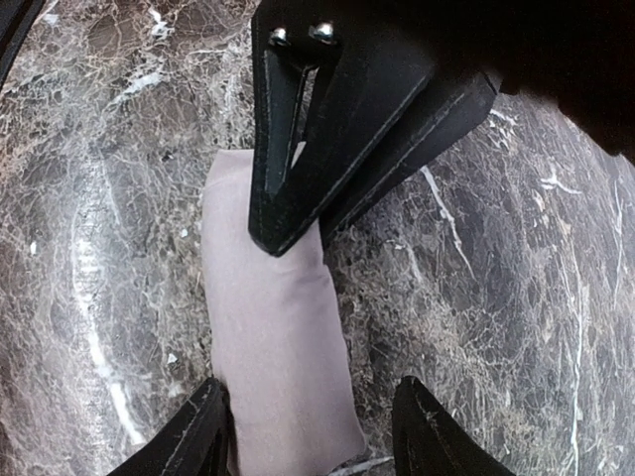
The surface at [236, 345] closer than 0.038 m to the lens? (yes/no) no
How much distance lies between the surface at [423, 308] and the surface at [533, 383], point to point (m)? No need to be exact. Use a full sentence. The real-world distance between the surface at [423, 308] and the surface at [533, 383] is approximately 0.09 m.
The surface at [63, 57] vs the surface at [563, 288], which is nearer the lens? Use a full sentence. Between the surface at [63, 57] and the surface at [563, 288], the one closer to the camera is the surface at [63, 57].
